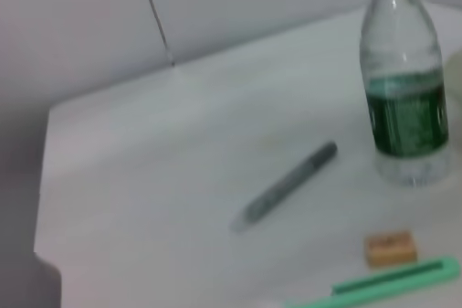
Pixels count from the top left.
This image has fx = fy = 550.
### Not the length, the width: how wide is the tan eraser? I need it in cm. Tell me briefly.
roughly 3.3 cm

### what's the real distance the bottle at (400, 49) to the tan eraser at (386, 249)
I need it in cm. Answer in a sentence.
My estimate is 13.9 cm.

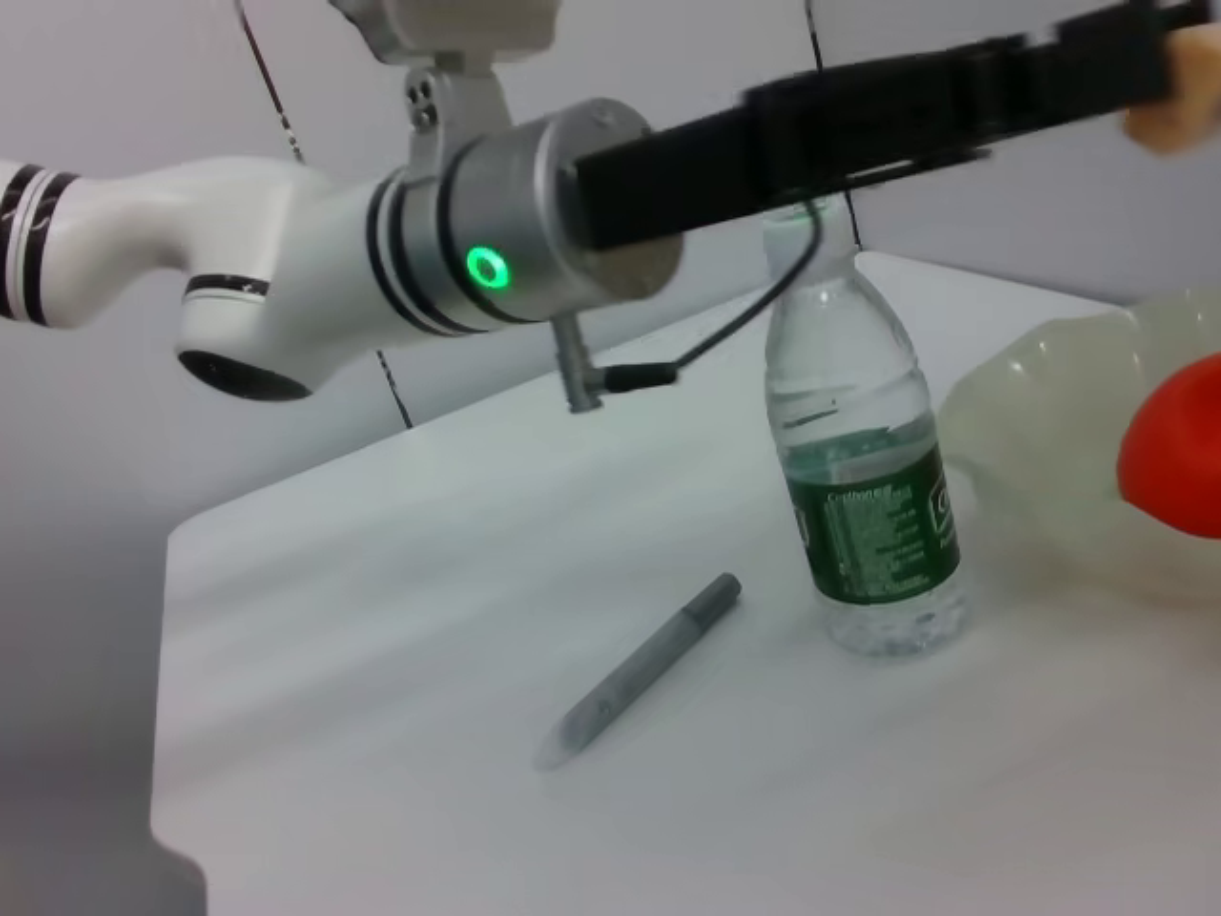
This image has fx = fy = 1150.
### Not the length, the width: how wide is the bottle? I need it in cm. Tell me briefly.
roughly 5.7 cm

